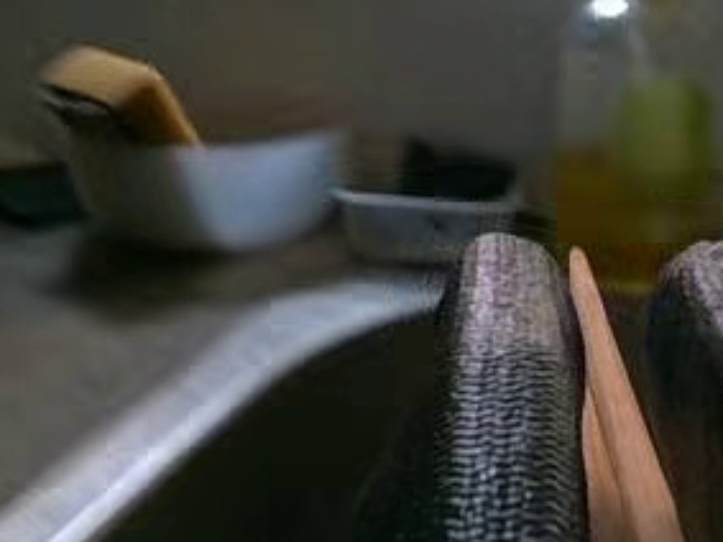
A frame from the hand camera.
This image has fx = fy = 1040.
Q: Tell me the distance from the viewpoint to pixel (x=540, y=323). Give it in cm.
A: 7.8 centimetres.
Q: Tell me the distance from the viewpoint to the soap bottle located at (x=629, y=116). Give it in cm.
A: 43.0 centimetres.
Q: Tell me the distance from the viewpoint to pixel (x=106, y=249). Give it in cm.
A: 51.1 centimetres.
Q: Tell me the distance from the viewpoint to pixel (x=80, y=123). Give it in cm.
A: 48.4 centimetres.
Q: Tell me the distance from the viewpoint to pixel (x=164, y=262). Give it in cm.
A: 49.1 centimetres.
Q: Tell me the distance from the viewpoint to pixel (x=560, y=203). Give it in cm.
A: 47.3 centimetres.
